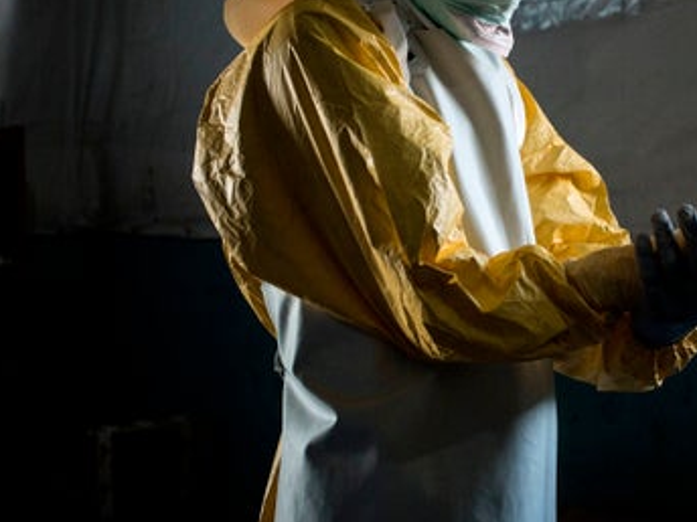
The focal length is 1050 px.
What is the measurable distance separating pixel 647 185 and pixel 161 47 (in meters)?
2.27

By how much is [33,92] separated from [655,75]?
2.82 metres

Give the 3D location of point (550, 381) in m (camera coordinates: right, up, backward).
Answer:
(0.26, -0.16, -1.34)

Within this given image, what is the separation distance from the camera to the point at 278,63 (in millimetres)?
1137

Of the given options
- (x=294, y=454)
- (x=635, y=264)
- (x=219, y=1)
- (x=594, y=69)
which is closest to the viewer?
(x=635, y=264)

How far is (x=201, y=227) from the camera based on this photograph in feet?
12.0

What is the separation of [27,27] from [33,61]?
0.44ft

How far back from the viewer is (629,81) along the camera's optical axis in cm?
221

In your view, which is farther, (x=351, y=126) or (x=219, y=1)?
(x=219, y=1)

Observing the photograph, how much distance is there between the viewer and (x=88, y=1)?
427cm

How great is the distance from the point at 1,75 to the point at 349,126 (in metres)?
3.41

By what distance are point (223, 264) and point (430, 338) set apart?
2.49 m

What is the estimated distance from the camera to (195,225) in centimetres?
371

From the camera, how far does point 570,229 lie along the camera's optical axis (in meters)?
1.49

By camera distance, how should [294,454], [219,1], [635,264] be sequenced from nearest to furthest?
[635,264] → [294,454] → [219,1]

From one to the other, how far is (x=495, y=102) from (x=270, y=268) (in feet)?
1.34

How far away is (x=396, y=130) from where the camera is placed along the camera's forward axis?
3.56 ft

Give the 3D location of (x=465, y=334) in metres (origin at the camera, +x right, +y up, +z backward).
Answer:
(0.12, -0.08, -1.06)

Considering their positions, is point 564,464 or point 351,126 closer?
point 351,126

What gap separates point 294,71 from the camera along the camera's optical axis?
1117 millimetres

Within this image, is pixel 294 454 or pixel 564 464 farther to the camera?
pixel 564 464

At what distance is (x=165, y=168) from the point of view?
12.8ft

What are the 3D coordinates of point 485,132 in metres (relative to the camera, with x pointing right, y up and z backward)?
(0.18, 0.17, -1.35)
